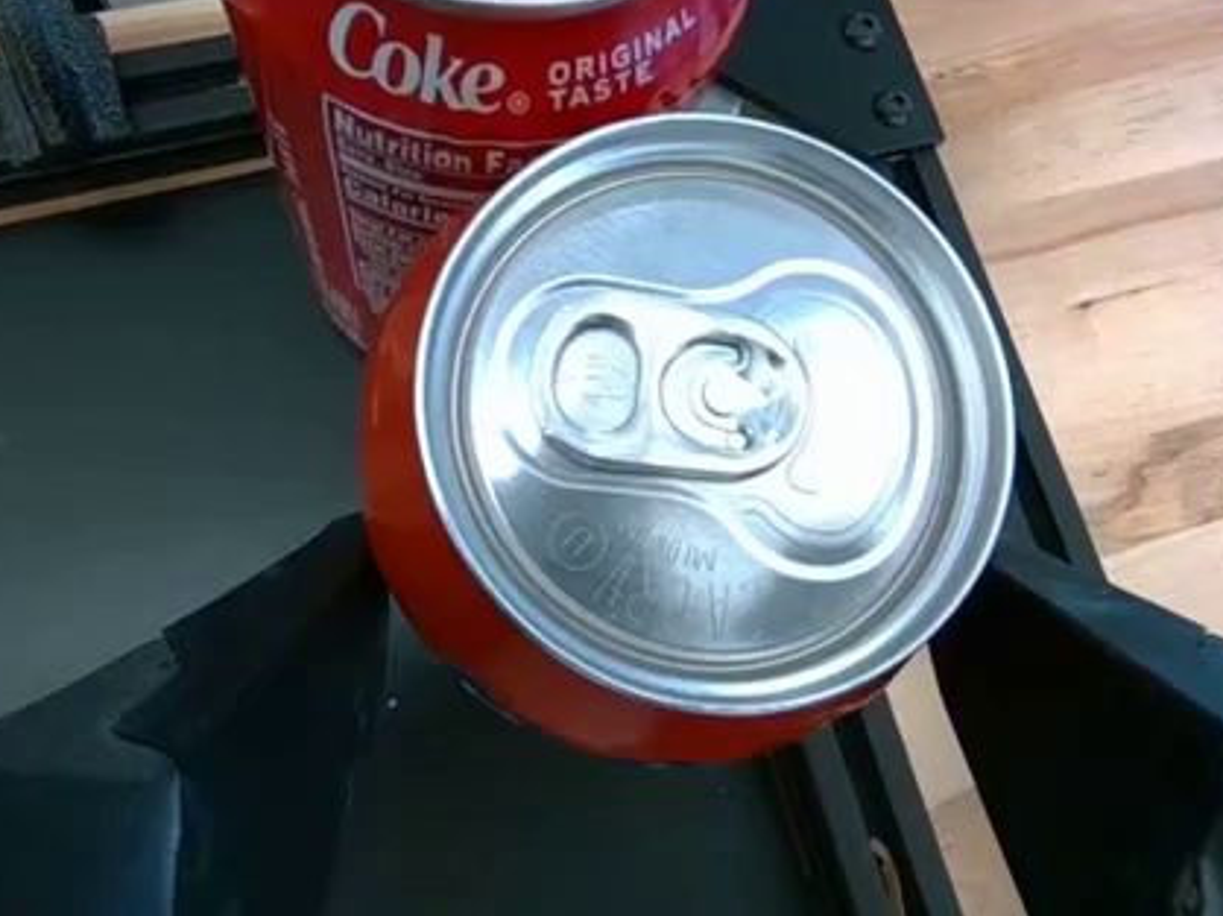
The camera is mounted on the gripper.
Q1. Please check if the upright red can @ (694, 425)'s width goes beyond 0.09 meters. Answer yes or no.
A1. No

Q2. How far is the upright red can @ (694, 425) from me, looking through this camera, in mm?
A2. Approx. 81 millimeters

